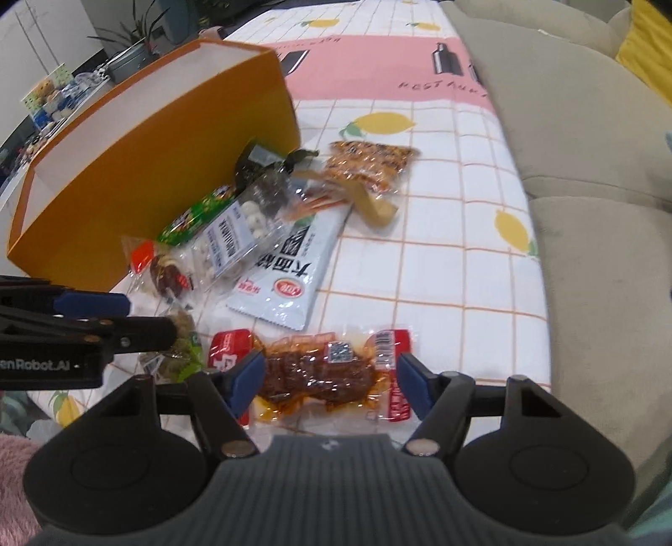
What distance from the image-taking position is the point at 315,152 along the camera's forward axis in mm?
280

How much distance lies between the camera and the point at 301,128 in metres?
0.33

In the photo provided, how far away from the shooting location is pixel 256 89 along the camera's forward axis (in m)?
0.23

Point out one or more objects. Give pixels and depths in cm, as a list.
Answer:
- white sachet [290, 269]: 22.6 cm
- red-sauce meat pack [324, 370]: 17.8 cm

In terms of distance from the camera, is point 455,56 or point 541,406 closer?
point 541,406

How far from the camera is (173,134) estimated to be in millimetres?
210

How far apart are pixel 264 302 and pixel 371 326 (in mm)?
76

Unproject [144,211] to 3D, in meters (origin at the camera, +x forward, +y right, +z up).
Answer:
(0.236, -0.164, 0.064)

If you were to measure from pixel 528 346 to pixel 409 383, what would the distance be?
0.12 metres

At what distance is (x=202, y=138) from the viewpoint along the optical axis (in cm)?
23.0

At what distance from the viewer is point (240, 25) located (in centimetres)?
207.1

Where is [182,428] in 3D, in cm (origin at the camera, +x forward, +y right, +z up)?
(17.8, -10.0, -9.6)

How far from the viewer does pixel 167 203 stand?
248 millimetres

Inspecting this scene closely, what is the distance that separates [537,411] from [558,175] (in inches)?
12.74

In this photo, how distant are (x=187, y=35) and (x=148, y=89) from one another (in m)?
2.84

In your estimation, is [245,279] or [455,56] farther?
[455,56]

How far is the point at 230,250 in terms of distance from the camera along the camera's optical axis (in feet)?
0.73

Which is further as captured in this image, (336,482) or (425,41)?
(425,41)
